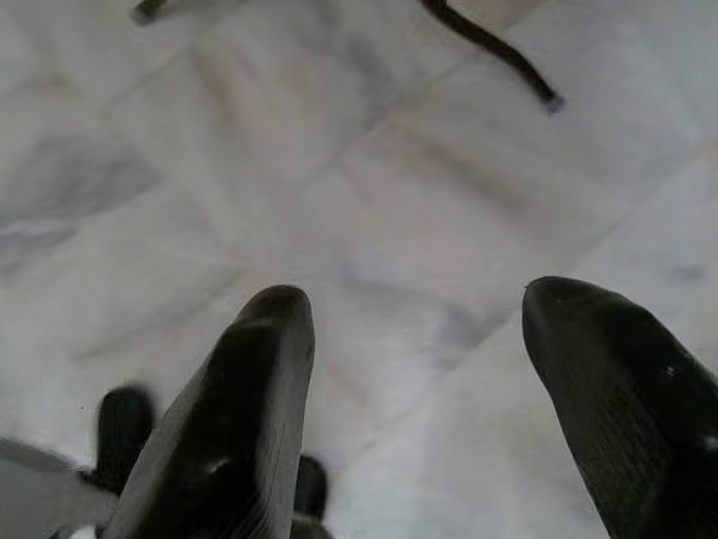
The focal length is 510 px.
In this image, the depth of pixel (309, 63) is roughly seventy-eight centimetres.
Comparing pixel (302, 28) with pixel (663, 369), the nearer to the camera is pixel (663, 369).
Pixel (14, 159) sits seventy-seven centimetres from the camera.
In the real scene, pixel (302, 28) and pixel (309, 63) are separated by seven centimetres, point to point.
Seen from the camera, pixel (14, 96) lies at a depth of eighty centimetres.
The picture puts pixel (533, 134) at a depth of seventy-seven centimetres.
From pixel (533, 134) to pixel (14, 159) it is seventy-eight centimetres.
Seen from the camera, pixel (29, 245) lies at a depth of seventy-one centimetres.
